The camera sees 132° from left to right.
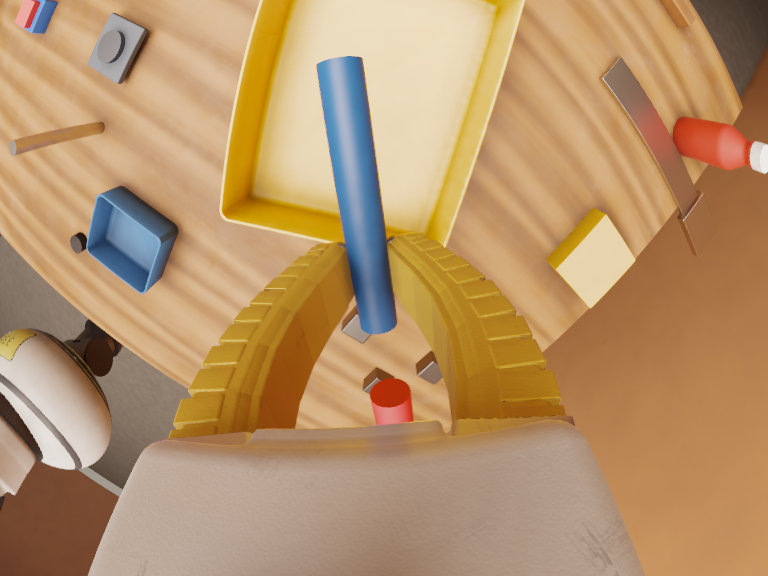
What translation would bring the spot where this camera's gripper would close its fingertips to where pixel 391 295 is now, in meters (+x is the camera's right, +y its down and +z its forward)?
(0.010, 0.015, -0.004)

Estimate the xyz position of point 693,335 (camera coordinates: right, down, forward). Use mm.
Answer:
(1134, 174, 835)

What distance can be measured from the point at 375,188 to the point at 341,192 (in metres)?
0.015

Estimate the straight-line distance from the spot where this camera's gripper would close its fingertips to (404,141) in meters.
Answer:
0.191

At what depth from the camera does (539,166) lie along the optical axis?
316 millimetres

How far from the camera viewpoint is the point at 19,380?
308 millimetres

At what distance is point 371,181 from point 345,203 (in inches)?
0.57

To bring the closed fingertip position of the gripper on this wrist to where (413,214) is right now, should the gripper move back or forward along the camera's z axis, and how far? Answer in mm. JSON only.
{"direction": "forward", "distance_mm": 171}

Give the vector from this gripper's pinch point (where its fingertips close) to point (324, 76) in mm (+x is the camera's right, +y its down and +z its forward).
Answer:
(-17, -73, -55)

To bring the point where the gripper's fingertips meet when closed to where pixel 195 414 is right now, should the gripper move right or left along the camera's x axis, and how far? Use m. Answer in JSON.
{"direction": "left", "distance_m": 0.040}

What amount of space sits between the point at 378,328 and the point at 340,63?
0.124 metres

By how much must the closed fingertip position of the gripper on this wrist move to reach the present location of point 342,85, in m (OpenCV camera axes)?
(-0.010, -0.069, -0.054)

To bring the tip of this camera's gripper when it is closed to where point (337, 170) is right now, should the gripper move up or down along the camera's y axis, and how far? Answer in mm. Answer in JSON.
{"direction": "up", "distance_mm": 38}

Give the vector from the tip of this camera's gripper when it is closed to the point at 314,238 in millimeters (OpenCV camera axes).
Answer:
(-52, -31, 107)

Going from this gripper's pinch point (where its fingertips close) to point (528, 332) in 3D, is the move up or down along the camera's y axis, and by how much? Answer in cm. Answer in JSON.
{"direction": "down", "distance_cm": 2.3}

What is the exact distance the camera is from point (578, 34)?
0.239 meters

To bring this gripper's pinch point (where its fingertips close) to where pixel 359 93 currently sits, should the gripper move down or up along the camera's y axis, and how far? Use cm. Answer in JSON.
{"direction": "up", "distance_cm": 6.7}

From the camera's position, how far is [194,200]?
0.326 metres

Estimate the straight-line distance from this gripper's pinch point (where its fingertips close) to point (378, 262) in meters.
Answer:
0.017

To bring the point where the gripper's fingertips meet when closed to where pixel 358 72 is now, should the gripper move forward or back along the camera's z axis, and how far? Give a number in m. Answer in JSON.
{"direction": "back", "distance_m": 0.054}
